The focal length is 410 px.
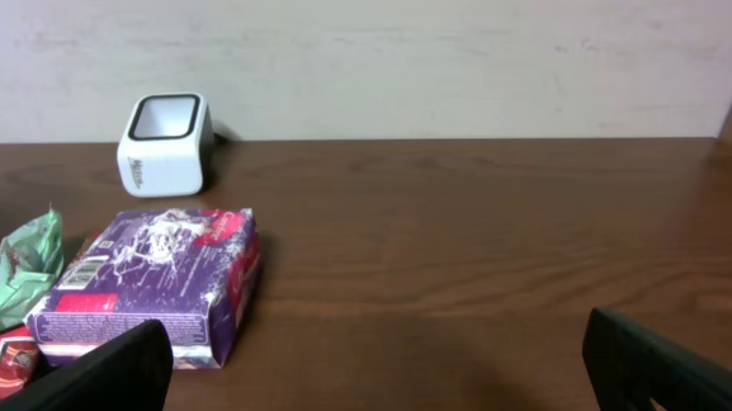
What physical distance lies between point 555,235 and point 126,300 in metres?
0.370

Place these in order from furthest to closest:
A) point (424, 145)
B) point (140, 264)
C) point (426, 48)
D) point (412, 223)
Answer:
point (424, 145)
point (426, 48)
point (412, 223)
point (140, 264)

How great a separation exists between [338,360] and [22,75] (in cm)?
59.9

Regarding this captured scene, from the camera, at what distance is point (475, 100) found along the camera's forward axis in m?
0.590

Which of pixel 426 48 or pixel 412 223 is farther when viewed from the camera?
pixel 426 48

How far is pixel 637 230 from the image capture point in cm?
41.4

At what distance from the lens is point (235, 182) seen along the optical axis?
1.664ft

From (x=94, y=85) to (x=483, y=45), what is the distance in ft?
1.767

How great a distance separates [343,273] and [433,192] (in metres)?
0.173

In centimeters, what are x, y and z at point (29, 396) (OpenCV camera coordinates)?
(-5.2, 3.0, 6.4)

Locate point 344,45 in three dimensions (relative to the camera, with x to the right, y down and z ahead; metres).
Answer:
(-0.029, -0.214, 0.547)

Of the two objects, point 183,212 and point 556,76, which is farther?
point 556,76

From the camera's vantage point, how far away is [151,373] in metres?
0.087

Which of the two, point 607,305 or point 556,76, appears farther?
point 556,76

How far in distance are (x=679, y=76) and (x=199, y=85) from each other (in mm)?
679

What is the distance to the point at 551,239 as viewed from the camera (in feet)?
1.318

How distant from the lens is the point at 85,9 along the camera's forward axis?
0.518m

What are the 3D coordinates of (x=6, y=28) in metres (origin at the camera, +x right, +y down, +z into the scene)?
(-0.463, -0.228, 0.528)

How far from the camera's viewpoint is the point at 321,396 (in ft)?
0.855

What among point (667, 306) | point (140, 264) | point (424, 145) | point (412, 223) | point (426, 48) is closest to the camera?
point (140, 264)

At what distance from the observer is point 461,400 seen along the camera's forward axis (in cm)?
25.8

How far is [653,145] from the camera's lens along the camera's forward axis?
23.52 inches

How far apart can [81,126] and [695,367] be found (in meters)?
0.723
